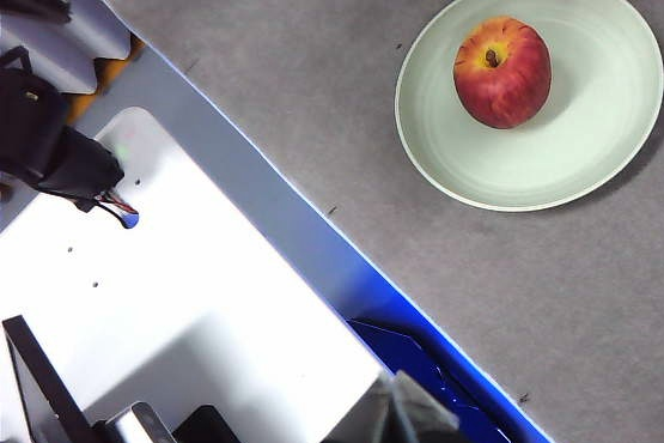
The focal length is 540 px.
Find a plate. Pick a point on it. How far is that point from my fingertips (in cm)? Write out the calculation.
Where the fingertips would meet: pixel (391, 389), depth ≈ 13.4 cm
Plate: pixel (596, 119), depth ≈ 41.5 cm
Ahead = object depth - fingertip depth = 41.5 - 13.4 = 28.1 cm
Right of the fingertips ≈ 15.6 cm
Down from the fingertips ≈ -15.4 cm
Total distance = sqrt(ahead^2 + right^2 + down^2) = sqrt(28.1^2 + 15.6^2 + (-15.4)^2) = 35.6 cm
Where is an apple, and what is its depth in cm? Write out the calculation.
Location: (504, 59)
Edges: (454, 71), (550, 71)
Apparent size = 550 - 454 = 96 px
Real size ≈ 6.8 cm
Depth = focal length * real size / apparent size = 540 * 6.8 / 96 = 38.2 cm
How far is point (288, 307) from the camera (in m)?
0.448
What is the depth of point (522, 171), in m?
0.423
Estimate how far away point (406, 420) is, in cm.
10.5
